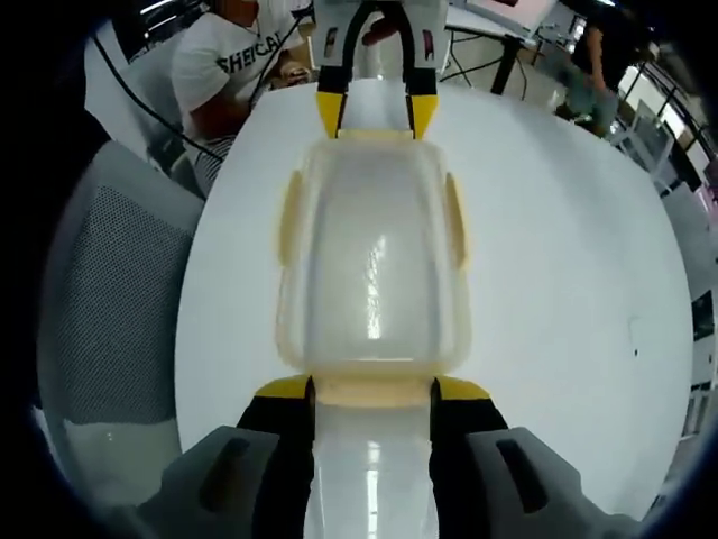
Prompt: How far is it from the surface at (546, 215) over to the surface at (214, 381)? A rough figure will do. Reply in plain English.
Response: A straight line from the surface at (546, 215) to the surface at (214, 381) would be 40 cm long.

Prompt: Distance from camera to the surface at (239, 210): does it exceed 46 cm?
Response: No

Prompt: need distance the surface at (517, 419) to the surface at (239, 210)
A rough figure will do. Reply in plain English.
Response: The actual distance between the surface at (517, 419) and the surface at (239, 210) is close to 35 cm.

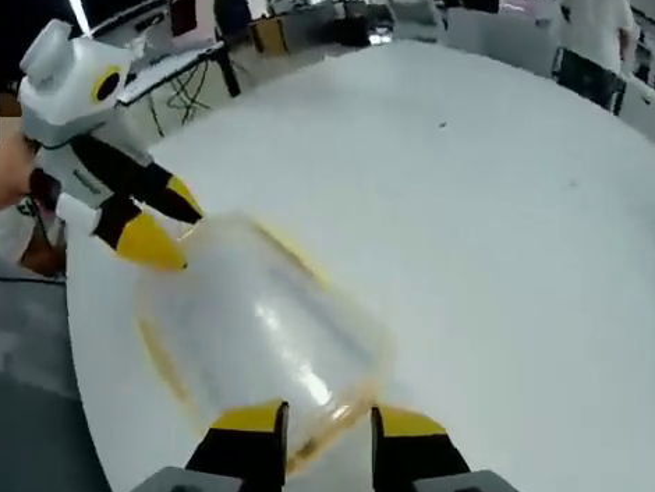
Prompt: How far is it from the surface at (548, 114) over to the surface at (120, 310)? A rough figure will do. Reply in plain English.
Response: A straight line from the surface at (548, 114) to the surface at (120, 310) would be 78 cm long.

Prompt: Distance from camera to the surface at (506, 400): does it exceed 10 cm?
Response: Yes

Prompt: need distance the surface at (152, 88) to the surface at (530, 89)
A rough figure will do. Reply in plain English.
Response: The actual distance between the surface at (152, 88) and the surface at (530, 89) is close to 87 cm.

